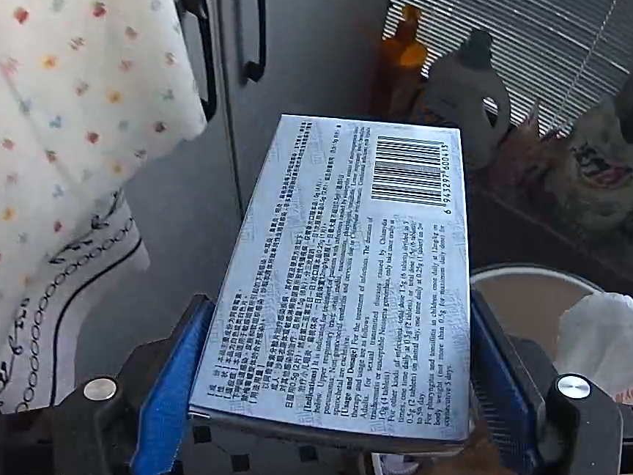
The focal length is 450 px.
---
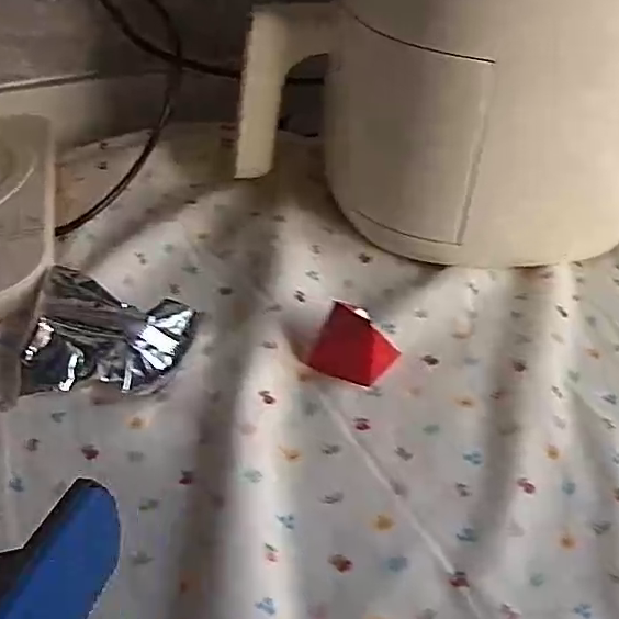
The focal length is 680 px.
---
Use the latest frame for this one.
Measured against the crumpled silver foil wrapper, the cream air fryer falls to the right in the image.
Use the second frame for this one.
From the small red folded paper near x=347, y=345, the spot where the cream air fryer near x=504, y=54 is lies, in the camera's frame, 76 millimeters right, 140 millimeters up and 1 millimeter back.
